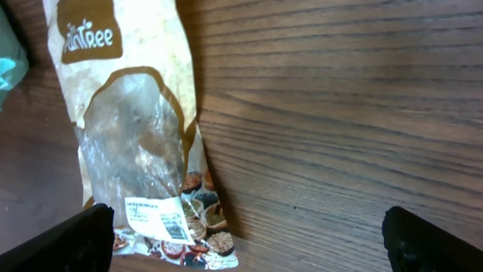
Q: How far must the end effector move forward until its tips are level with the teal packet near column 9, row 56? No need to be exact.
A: Roughly 15 centimeters
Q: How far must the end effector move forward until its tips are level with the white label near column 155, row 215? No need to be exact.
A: Roughly 7 centimeters
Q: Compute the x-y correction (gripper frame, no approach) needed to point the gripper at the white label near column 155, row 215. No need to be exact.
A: Left: 7 centimeters, down: 6 centimeters
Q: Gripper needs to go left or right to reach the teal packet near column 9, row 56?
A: Left
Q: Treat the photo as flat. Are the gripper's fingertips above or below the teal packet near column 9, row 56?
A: Below
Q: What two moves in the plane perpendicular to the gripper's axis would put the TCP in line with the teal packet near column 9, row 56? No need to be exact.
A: Left: 20 centimeters, up: 3 centimeters
